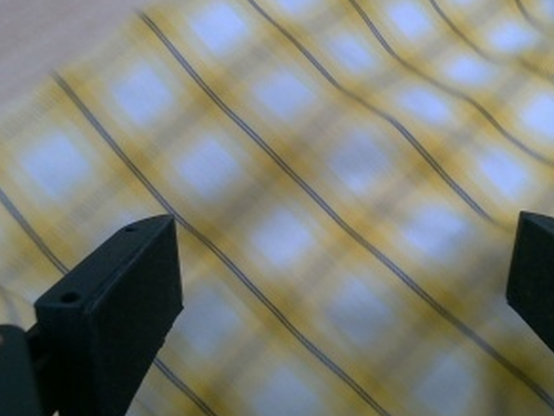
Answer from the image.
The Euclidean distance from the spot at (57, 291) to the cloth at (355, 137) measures 9.6cm.
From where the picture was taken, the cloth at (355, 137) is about 13.2cm away.
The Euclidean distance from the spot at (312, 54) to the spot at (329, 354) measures 9.1cm.
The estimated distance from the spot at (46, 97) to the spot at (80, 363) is 8.6cm.
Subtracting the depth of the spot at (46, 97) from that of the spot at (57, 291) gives -5.5cm.
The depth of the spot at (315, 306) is 11.7cm.
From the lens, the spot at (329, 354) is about 11.2cm away.
